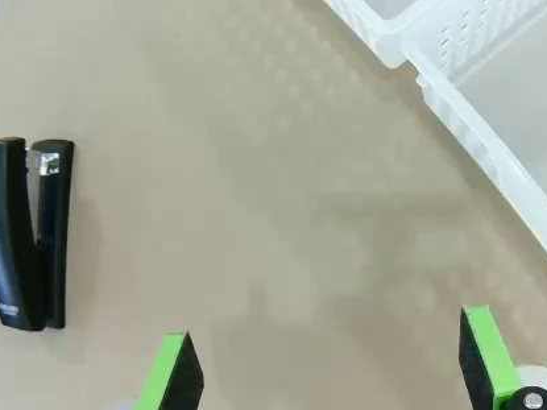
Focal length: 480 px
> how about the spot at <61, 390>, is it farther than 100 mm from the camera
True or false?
true
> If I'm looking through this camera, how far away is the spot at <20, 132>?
305 mm
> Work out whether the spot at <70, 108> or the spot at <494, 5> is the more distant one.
the spot at <70, 108>
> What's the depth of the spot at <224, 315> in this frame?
257 mm
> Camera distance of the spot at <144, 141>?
278 mm
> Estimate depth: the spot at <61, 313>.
278 mm
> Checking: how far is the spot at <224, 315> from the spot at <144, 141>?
112 mm
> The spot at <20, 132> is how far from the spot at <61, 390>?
180 mm
